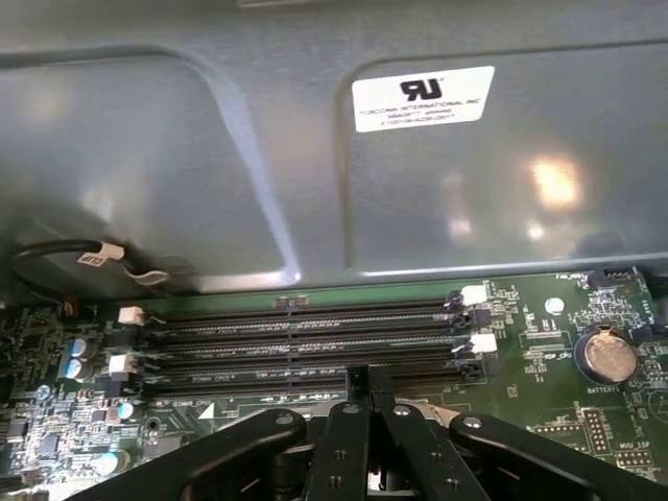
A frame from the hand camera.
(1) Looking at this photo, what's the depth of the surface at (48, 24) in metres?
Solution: 0.071
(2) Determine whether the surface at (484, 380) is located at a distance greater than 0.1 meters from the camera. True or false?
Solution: True
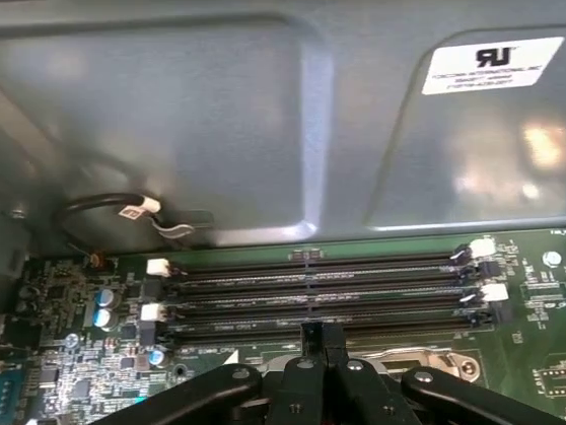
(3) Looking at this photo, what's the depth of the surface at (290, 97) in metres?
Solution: 0.111
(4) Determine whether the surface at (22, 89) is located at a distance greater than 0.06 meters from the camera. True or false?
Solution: True
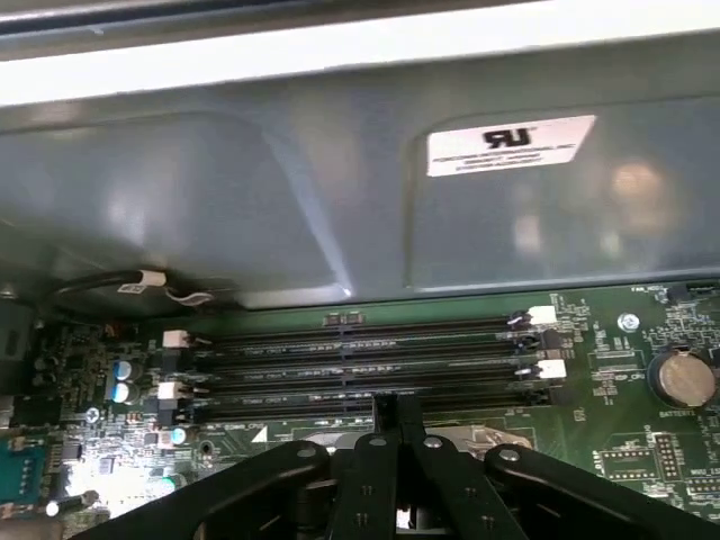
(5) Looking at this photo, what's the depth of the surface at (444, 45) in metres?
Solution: 0.049
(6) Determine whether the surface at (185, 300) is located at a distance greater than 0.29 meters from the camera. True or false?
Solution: False
